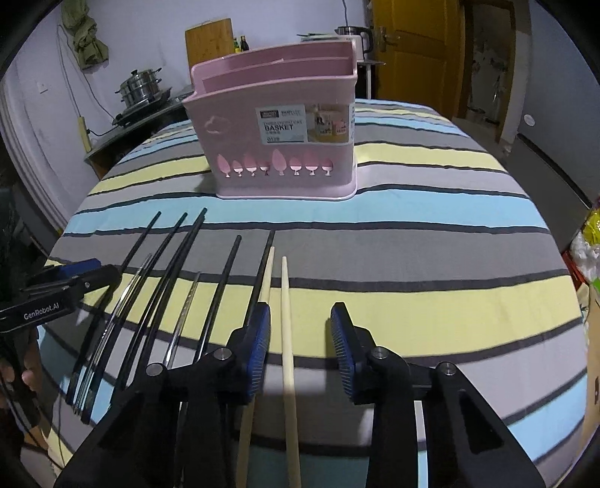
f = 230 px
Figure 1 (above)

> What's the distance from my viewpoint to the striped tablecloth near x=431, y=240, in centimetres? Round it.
16 centimetres
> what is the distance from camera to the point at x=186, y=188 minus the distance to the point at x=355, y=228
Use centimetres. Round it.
7 centimetres
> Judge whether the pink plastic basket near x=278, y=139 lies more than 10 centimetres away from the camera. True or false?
true
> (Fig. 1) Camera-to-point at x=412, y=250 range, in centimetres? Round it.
16 centimetres
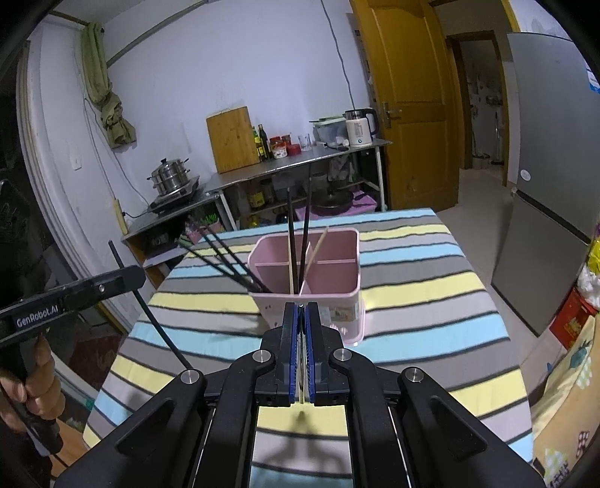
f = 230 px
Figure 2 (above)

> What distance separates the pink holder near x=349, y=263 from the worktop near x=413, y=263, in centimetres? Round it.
20 centimetres
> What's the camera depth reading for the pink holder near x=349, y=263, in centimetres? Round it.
28 centimetres
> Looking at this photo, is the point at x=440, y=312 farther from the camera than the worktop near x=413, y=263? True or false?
false
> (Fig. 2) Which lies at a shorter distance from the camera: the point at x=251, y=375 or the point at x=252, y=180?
the point at x=251, y=375
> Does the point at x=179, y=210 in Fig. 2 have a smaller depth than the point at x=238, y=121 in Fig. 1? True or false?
false
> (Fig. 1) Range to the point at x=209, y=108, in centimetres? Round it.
15 centimetres
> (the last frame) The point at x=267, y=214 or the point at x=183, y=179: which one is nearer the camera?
the point at x=183, y=179
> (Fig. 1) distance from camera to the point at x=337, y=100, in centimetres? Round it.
13 centimetres
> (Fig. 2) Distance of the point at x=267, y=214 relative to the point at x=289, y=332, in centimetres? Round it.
172 centimetres
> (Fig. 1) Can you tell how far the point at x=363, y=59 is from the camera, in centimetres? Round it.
94 centimetres
